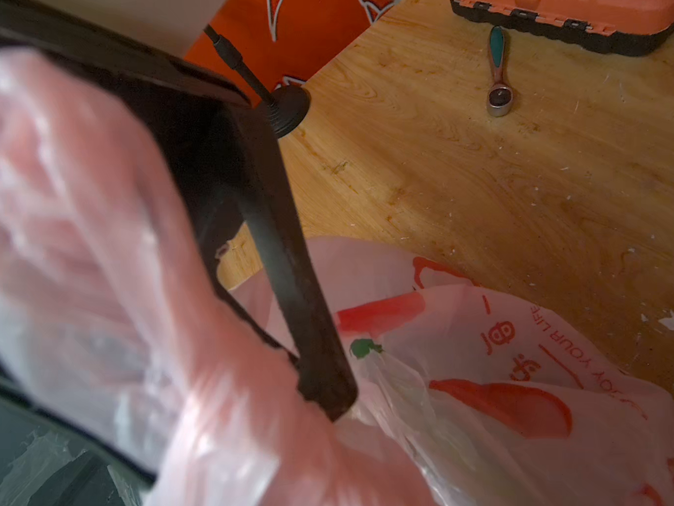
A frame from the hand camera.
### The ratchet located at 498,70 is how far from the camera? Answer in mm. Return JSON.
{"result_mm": 439}

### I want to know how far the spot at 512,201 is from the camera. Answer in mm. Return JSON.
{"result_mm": 359}

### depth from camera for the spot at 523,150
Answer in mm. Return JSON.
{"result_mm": 383}

